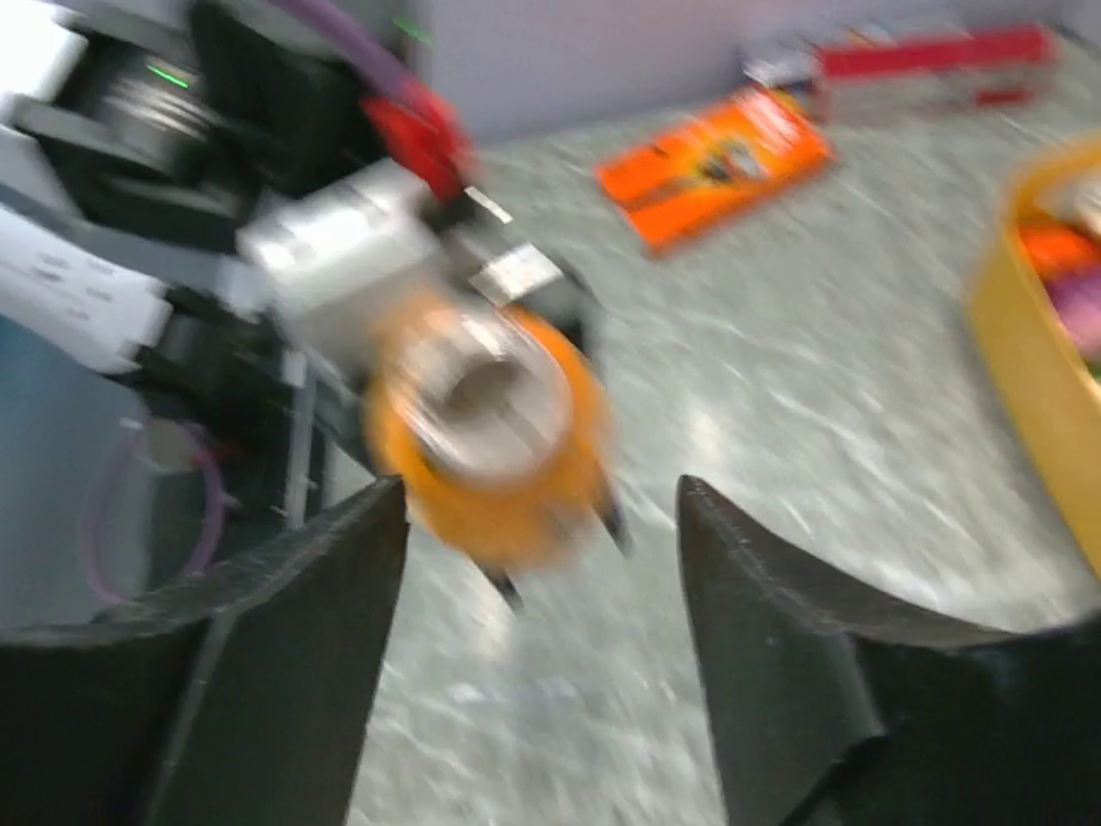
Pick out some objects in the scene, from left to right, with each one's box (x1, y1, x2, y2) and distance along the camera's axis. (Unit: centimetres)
- orange snack packet: [595, 86, 833, 255], 59.5 cm
- red box: [812, 24, 1058, 122], 55.5 cm
- yellow bin: [970, 134, 1101, 573], 40.6 cm
- orange toy: [1018, 222, 1101, 282], 44.5 cm

